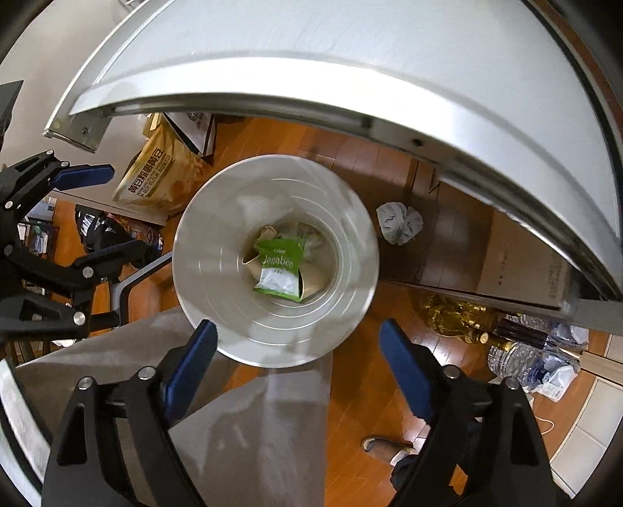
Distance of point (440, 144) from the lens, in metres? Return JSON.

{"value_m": 0.052}

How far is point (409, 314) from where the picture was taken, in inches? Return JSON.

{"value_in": 28.8}

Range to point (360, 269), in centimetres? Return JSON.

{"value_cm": 31.9}

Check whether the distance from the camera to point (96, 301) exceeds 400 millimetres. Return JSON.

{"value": true}

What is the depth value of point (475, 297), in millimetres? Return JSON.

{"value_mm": 205}

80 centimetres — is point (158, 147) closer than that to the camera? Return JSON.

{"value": true}

